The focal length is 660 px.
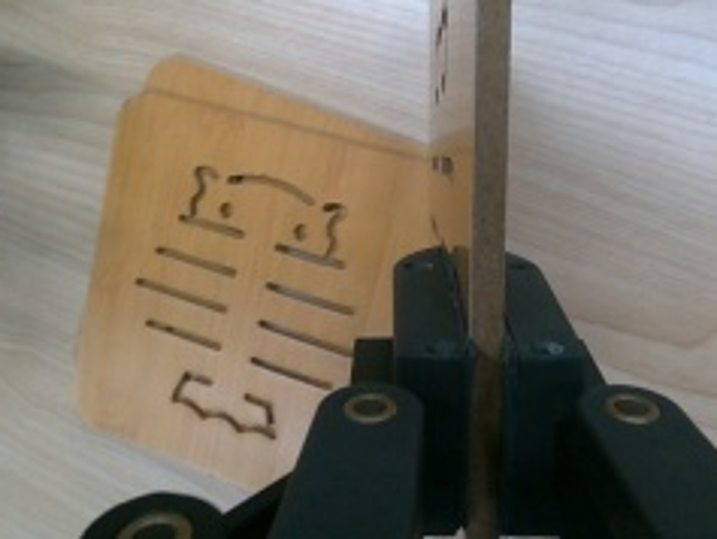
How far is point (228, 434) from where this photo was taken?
262mm

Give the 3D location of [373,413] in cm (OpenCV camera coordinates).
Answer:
(0.2, 1.6, 7.5)

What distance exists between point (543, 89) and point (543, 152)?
0.070 ft

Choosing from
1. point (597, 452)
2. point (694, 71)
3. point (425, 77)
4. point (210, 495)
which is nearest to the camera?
point (597, 452)

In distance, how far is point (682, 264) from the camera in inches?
8.20

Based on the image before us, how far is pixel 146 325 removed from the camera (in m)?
0.270

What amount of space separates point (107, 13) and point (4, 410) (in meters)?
0.180

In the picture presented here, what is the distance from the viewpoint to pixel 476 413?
7.9cm

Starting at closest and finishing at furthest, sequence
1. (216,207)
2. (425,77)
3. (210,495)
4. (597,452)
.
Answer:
(597,452) < (425,77) < (216,207) < (210,495)

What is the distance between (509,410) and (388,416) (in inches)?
0.59

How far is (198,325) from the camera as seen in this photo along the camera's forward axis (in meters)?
0.261

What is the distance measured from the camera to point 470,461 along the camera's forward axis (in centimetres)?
7.9

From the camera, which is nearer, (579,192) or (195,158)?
(579,192)

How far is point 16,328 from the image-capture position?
0.987 ft

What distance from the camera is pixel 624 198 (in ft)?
0.695

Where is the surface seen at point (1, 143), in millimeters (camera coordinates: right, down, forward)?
(-153, -54, 293)

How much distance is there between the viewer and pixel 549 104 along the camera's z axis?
21.7cm

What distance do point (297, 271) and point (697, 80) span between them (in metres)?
0.150

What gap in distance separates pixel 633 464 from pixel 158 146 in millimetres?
232

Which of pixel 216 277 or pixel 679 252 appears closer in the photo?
pixel 679 252

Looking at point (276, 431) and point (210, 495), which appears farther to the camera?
point (210, 495)

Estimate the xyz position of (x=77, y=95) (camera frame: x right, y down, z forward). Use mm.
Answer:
(-115, -71, 278)

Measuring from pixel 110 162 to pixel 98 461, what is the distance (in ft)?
0.424
